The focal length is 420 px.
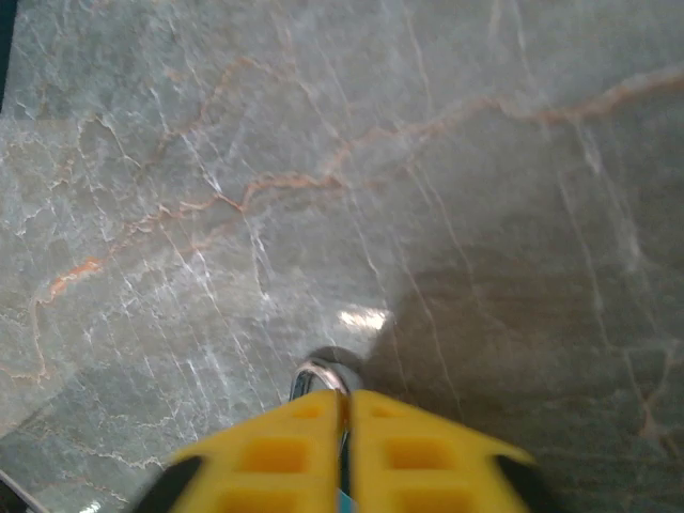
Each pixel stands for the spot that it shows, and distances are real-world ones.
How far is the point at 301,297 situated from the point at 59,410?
0.195m

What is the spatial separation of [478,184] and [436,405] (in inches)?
1.86

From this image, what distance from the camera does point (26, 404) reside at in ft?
0.802

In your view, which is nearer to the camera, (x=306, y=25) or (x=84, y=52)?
(x=306, y=25)

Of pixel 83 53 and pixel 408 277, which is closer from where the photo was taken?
pixel 408 277

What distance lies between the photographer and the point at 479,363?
80 mm

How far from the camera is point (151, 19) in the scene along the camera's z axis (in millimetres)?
104

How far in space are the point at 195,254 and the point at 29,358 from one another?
0.557 ft

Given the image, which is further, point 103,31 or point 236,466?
point 103,31

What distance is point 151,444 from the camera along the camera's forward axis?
0.167 metres

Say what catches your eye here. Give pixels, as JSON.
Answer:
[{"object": "small ring", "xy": [324, 376]}]

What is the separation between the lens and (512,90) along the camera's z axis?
6.5 centimetres

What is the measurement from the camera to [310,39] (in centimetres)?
8.1

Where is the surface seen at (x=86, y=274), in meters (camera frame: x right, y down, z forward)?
(-0.100, 0.008, 0.159)

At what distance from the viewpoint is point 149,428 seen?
0.540 ft

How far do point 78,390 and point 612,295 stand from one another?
219mm

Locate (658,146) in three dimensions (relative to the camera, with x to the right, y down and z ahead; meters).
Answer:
(0.043, -0.015, 0.057)

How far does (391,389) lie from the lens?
9.3cm
